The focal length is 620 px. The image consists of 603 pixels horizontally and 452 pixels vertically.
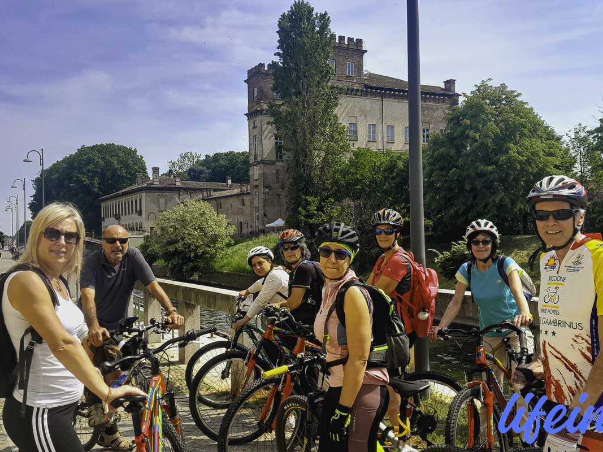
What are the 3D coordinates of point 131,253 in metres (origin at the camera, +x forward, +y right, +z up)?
(6.11, -1.67, -0.27)

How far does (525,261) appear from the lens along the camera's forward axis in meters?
33.3

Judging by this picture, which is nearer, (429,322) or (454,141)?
(429,322)

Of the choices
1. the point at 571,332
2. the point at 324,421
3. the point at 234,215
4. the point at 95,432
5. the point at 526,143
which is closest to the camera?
the point at 571,332

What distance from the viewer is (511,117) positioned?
4280cm

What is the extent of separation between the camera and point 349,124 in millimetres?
71817

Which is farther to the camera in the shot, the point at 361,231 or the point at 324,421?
the point at 361,231

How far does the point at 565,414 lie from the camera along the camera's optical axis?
2798 mm

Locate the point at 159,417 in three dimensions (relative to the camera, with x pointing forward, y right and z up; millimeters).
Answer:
(3653, -834, -1126)

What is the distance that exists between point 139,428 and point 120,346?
1.40 metres

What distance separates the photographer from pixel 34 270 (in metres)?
2.79

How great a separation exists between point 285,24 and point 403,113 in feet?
72.7

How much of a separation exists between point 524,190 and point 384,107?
114 feet

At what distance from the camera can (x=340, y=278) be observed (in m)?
3.46

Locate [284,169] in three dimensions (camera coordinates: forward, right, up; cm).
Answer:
(7201, -196, 663)

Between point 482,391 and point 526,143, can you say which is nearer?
point 482,391

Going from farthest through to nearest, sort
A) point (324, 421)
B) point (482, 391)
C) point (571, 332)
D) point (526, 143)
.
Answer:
point (526, 143), point (482, 391), point (324, 421), point (571, 332)

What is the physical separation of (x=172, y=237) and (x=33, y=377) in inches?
1901

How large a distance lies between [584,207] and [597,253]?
14.5 inches

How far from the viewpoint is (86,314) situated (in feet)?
17.7

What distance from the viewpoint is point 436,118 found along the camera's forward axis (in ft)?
245

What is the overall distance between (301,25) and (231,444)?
2314 inches

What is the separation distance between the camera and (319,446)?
3.34 metres
